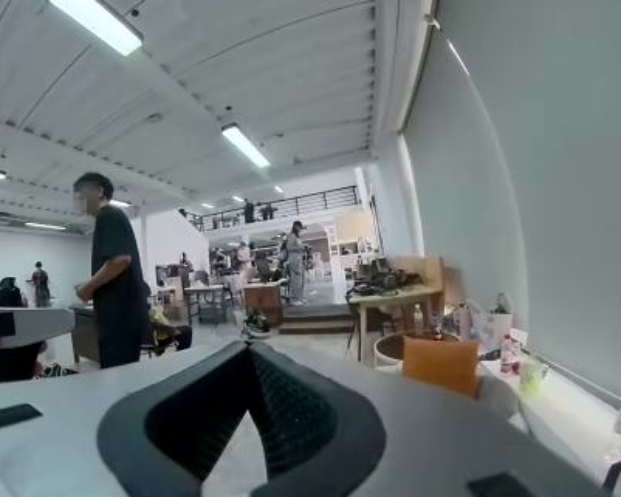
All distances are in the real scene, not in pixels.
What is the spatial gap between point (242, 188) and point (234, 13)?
3.238m

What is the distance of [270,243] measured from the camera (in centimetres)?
554.6

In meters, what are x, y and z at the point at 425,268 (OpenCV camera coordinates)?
(1.149, 0.208, 2.368)

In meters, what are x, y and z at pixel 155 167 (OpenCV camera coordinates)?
(-2.438, -1.295, 3.077)

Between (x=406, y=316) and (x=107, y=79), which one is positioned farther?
(x=406, y=316)

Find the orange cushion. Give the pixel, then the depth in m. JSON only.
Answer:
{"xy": [440, 361], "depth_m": 1.087}

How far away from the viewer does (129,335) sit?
3.107ft

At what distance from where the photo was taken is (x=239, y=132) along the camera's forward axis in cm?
214.4

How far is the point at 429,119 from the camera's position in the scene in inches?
75.67

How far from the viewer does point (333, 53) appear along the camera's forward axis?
67.96 inches

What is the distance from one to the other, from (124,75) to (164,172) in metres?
2.236

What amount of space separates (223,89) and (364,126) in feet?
6.696

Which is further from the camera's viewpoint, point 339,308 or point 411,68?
point 339,308

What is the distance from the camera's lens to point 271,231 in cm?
538.8

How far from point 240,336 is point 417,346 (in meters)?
2.932

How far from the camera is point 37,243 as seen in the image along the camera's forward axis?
3.219m

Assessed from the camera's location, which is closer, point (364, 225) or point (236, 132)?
point (236, 132)

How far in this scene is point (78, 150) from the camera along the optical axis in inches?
76.27
